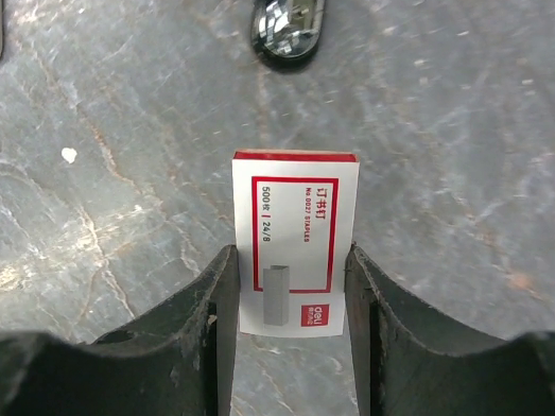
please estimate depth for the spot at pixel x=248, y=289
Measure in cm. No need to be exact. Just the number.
14

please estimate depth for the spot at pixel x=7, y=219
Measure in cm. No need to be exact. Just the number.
21

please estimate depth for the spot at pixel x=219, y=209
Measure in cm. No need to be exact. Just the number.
23

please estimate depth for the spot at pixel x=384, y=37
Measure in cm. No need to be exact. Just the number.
23

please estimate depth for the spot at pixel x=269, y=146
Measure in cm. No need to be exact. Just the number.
23

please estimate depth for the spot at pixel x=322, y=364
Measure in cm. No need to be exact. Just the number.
26

